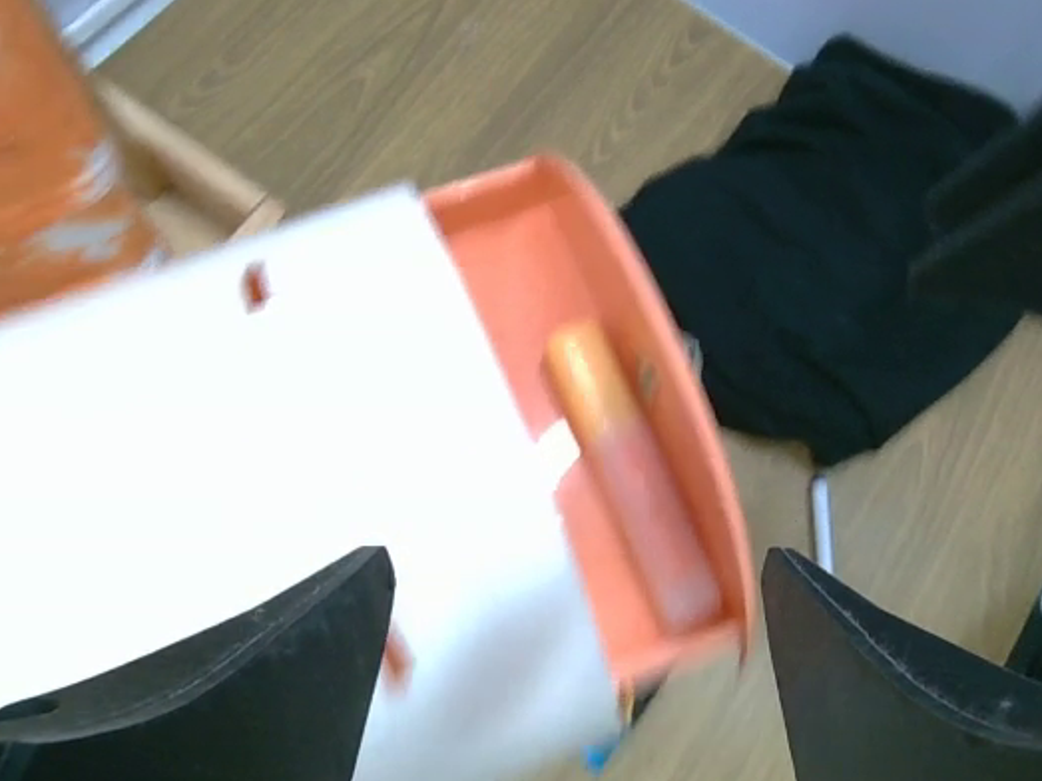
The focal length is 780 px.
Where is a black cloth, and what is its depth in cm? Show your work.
Location: (778, 240)
Edges: (747, 113), (955, 383)
Span in pixels = √((955 - 747)² + (383 - 113)²) = 341 px
True span ≈ 23.1 cm
Depth = focal length × true span / span in pixels = 780 × 23.1 / 341 = 52.8 cm
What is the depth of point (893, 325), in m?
0.520
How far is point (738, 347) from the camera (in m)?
0.491
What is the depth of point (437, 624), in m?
0.215
